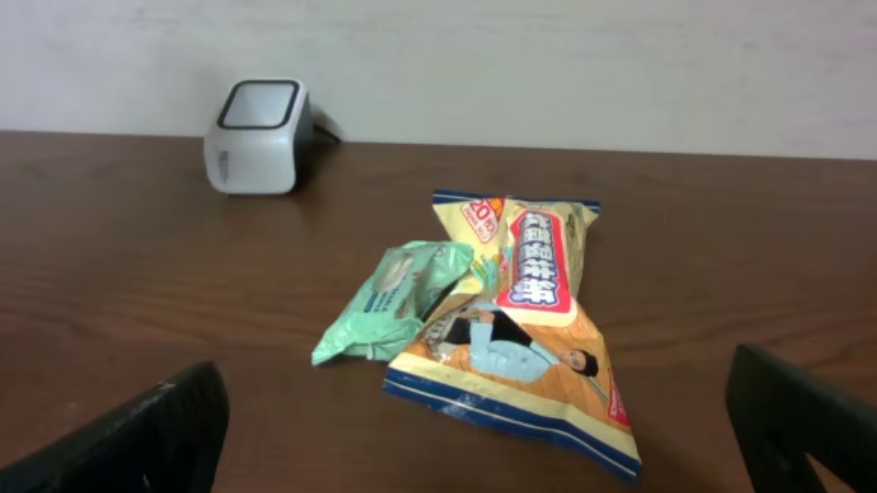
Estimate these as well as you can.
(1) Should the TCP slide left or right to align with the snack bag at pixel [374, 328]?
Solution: left
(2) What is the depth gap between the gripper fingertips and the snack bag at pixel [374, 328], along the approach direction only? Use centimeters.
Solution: 17.2 centimeters
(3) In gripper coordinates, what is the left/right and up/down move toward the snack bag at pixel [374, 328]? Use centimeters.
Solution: left by 5.7 centimeters; down by 11.3 centimeters
